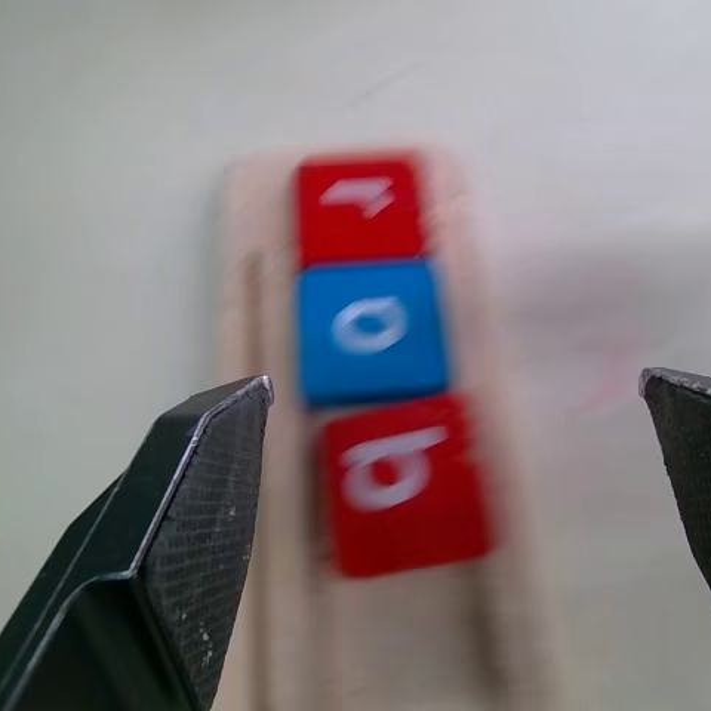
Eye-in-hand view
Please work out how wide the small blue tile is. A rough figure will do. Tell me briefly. Around 29 millimetres, I'd say.
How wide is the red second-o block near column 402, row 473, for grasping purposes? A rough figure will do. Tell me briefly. The red second-o block near column 402, row 473: about 27 millimetres.
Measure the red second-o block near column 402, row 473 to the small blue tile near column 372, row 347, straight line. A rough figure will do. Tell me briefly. 27 millimetres or so.
